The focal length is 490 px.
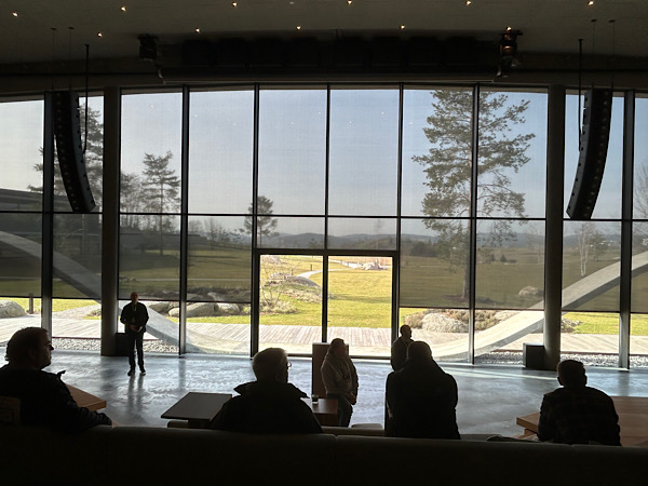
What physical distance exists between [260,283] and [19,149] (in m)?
6.10

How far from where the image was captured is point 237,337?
1018 centimetres

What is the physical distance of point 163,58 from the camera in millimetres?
9359

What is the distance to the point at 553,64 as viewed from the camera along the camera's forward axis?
9.48 metres

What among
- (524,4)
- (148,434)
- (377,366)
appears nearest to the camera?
(148,434)

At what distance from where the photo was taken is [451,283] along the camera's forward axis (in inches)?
388

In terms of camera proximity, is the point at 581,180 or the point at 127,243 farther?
the point at 127,243

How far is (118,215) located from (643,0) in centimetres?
1002

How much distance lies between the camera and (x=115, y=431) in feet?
8.63

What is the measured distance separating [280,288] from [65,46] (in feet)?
20.6

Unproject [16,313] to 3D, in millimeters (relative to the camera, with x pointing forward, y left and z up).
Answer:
(10672, 6706, -1544)

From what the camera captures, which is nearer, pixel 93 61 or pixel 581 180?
pixel 581 180

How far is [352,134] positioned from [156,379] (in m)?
5.92

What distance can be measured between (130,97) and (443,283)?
7.60 metres

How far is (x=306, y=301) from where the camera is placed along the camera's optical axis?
33.2ft

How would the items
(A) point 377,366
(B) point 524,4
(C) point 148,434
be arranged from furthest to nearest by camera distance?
(A) point 377,366 → (B) point 524,4 → (C) point 148,434

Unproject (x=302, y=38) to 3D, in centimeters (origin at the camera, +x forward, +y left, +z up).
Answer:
(878, 38, 368)

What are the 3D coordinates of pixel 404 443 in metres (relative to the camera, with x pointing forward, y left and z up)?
(2.53, -0.42, -1.04)

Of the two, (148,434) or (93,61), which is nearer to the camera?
(148,434)

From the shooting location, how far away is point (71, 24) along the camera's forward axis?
328 inches

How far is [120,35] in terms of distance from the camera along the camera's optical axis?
347 inches

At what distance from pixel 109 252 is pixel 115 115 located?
2.87 metres

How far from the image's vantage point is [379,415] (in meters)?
6.59
